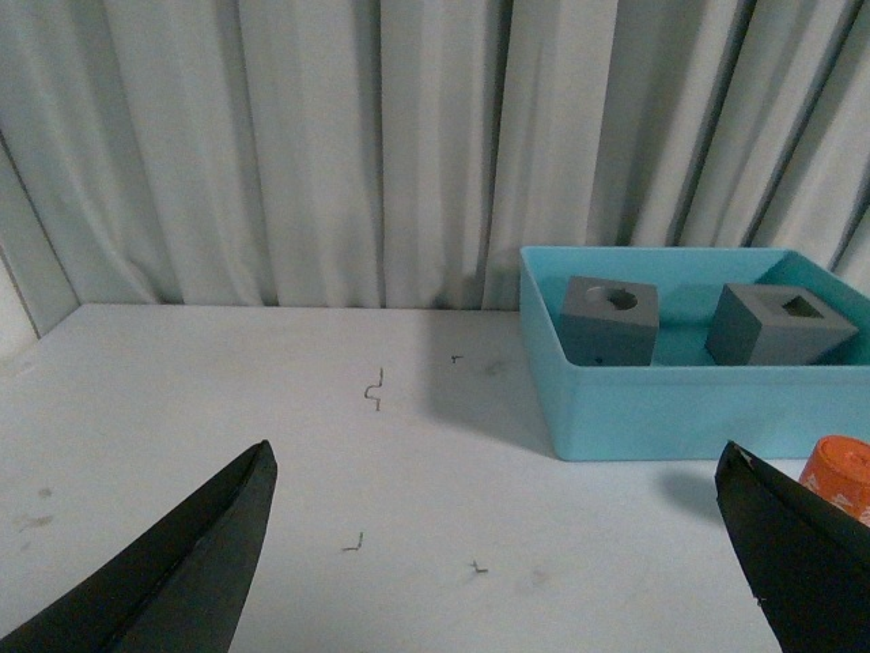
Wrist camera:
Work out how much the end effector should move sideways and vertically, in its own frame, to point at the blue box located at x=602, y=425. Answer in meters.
0.126m right and 0.209m down
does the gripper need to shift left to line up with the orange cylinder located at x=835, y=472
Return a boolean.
False
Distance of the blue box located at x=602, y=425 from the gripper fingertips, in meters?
Approx. 0.357m
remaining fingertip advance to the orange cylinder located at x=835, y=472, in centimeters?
Approx. 17.7cm
